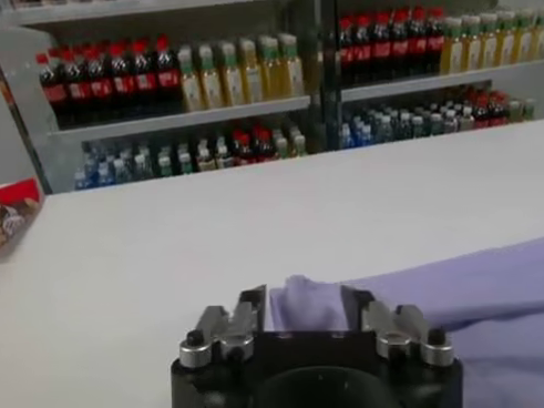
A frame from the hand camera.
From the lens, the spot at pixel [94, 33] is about 1.34 metres away.
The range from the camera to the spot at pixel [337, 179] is 0.48 metres.
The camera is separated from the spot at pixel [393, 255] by 0.33 metres.
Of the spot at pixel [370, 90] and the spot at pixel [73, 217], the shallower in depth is the spot at pixel [73, 217].
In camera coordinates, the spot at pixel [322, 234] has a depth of 0.37 metres.
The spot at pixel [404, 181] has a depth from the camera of 0.46 metres.
